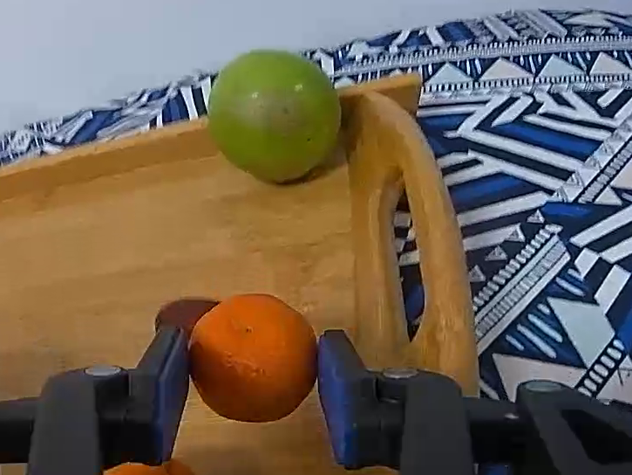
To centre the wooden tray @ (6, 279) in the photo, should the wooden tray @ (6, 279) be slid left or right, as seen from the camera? Right
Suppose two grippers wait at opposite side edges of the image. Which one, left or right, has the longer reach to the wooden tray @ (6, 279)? Right
